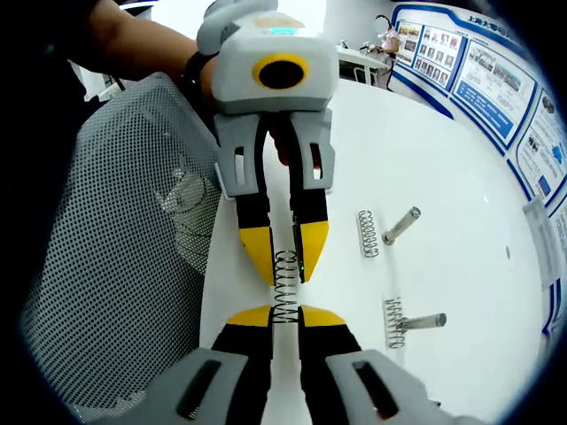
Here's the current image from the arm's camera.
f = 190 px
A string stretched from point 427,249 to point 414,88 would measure 3545 mm.
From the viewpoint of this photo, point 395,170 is 256 mm away.
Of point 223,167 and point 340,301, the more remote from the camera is point 340,301.
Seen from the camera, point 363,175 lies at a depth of 242 mm.
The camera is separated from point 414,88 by 2037 mm.
